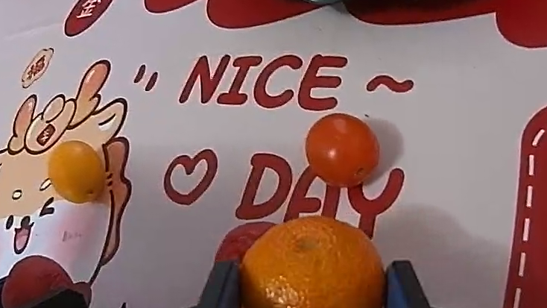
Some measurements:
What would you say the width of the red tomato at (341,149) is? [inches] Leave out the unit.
1.1

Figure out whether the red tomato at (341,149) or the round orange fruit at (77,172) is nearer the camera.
red tomato

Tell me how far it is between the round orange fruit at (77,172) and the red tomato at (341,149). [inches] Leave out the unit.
5.5

